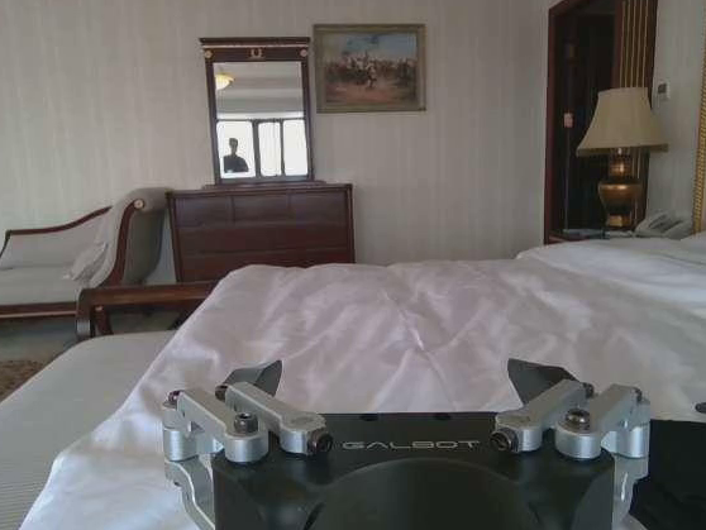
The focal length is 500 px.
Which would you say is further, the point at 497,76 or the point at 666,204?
the point at 497,76

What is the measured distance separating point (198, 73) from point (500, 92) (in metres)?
2.207

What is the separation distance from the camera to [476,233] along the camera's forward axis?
387.7 cm

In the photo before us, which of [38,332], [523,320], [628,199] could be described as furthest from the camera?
[38,332]

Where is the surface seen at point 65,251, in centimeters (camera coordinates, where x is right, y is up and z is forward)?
(-195.2, 9.5, 343.0)

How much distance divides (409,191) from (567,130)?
1.256 meters

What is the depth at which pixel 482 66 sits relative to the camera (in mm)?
3666

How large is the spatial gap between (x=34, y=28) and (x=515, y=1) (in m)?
3.342

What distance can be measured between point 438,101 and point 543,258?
2.256 metres

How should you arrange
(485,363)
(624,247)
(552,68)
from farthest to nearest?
(552,68) > (624,247) > (485,363)

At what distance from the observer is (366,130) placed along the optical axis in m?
3.655

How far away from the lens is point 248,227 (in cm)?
320.0

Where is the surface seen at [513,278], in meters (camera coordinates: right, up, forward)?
(0.471, -0.041, 1.451)

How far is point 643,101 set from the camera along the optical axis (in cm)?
241.1

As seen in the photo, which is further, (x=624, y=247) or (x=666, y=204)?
(x=666, y=204)

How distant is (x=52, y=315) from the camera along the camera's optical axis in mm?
2910

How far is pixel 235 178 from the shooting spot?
358.0 cm

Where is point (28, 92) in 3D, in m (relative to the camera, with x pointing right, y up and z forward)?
(-2.174, 1.155, 3.370)

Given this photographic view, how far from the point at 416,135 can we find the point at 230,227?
60.42 inches

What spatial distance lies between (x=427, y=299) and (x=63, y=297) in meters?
2.465

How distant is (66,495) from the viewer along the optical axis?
492mm

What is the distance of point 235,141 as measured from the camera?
3.536 metres

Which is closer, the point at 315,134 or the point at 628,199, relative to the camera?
the point at 628,199
